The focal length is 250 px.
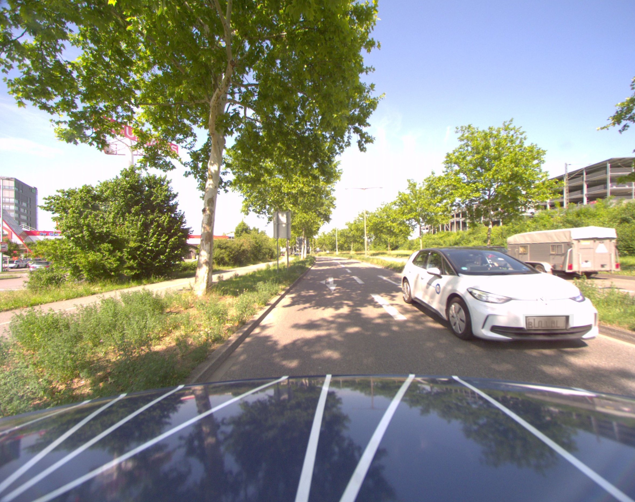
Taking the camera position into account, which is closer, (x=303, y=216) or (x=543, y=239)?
(x=543, y=239)

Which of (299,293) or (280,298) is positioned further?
(299,293)

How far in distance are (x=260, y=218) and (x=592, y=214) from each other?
4077 centimetres

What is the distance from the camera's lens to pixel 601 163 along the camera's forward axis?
186ft

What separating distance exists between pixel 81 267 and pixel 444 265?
48.8 feet

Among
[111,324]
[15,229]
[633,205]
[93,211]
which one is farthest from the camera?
[15,229]

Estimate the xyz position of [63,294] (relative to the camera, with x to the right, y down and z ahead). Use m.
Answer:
(-9.81, 1.70, 10.06)

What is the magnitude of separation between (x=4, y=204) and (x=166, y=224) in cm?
3675

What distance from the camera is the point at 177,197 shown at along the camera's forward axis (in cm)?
1642

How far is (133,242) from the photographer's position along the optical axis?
13.7m

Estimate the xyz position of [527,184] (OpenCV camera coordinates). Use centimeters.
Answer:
(1623, -514, 1812)

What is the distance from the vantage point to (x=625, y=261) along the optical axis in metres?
8.54

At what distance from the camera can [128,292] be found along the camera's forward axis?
37.7 ft

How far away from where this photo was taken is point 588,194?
59.0 meters

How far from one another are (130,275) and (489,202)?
26.6 metres

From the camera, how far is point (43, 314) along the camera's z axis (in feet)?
25.0

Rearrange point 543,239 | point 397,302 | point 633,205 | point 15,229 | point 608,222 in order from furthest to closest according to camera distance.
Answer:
1. point 15,229
2. point 633,205
3. point 608,222
4. point 543,239
5. point 397,302

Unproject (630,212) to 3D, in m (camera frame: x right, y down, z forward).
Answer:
(31.48, -3.85, 23.10)

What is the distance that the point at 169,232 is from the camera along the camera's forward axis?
50.2 ft

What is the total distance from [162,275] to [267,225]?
9668mm

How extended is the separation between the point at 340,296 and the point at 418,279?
141 inches

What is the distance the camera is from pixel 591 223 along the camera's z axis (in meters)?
24.7
